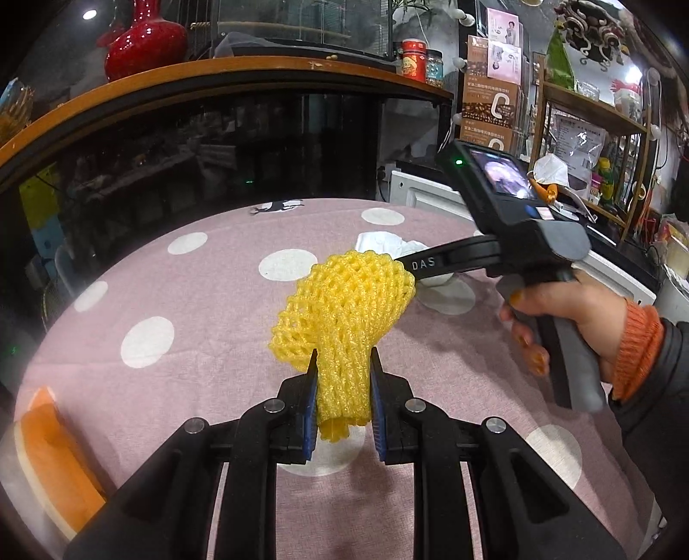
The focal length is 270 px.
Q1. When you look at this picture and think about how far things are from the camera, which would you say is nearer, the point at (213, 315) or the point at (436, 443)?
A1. the point at (436, 443)

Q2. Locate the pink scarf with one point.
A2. can't see any pink scarf

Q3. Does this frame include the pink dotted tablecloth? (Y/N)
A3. Y

